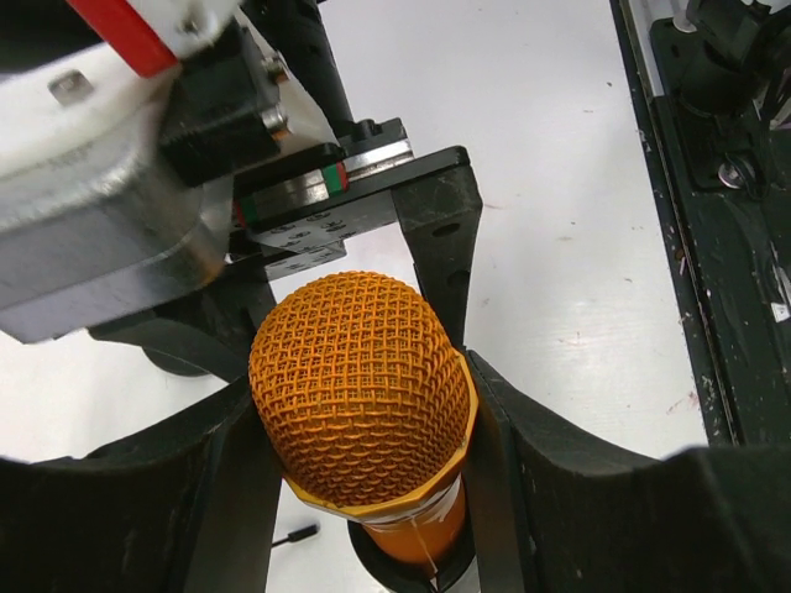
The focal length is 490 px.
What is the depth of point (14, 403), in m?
0.46
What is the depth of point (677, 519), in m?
0.04
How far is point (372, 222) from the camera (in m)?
0.14
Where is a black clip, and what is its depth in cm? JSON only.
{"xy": [396, 561], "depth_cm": 16.7}
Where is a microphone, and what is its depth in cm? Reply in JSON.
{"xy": [359, 394], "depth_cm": 9.7}
